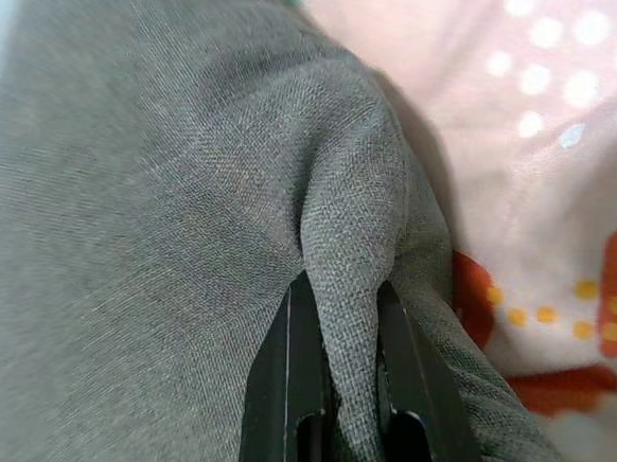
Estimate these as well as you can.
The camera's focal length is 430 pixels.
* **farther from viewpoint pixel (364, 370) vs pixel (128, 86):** pixel (128, 86)
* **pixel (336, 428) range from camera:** 72 mm
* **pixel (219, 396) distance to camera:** 109 mm
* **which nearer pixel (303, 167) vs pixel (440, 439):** pixel (440, 439)
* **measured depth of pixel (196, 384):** 111 mm
